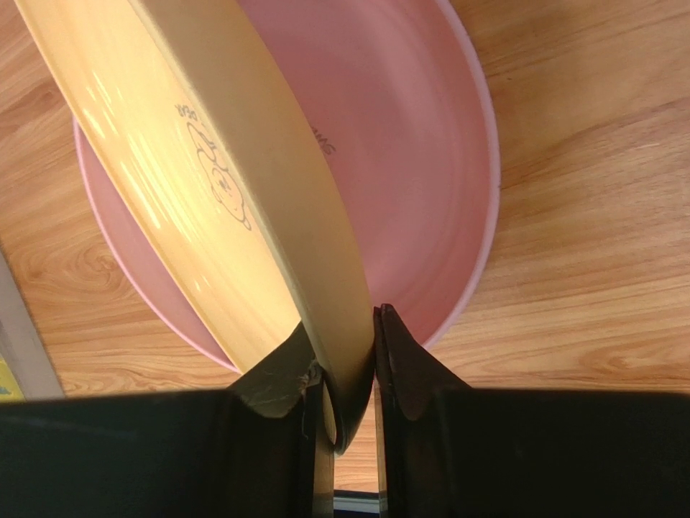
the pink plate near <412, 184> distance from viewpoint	7.3 inches
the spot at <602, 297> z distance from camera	6.8 inches
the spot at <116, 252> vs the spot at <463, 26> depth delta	2.9 inches
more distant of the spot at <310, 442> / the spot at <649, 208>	the spot at <649, 208>
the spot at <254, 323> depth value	8.2 inches
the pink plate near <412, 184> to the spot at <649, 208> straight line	3.3 inches
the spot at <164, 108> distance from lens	7.9 inches
